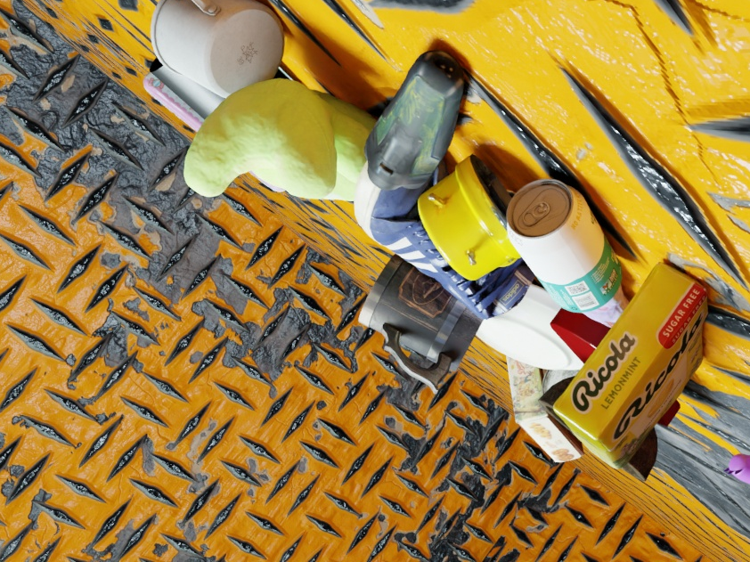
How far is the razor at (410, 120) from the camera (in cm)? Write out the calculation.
Opposite edges: (454, 58), (381, 189)
Real span across the line of sight ≈ 9.8 cm
Span in pixels = √((454 - 381)² + (189 - 58)²) = 150 px
Focal length ≈ 820 px
Depth = focal length × real span / span in pixels = 820 × 9.8 / 150 = 53.6 cm
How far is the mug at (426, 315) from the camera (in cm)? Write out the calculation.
Opposite edges: (369, 292), (464, 355)
Real span across the line of sight ≈ 11.1 cm
Span in pixels = √((464 - 369)² + (355 - 292)²) = 114 px
Depth = focal length × real span / span in pixels = 820 × 11.1 / 114 = 79.8 cm
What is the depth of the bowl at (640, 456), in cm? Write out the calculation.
Opposite edges: (546, 389), (655, 460)
Real span across the line of sight ≈ 12.3 cm
Span in pixels = √((655 - 546)² + (460 - 389)²) = 130 px
Depth = focal length × real span / span in pixels = 820 × 12.3 / 130 = 77.6 cm
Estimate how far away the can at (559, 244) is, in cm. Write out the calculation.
Opposite edges: (527, 184), (612, 325)
Real span across the line of sight ≈ 11.1 cm
Span in pixels = √((612 - 527)² + (325 - 184)²) = 165 px
Depth = focal length × real span / span in pixels = 820 × 11.1 / 165 = 55.2 cm
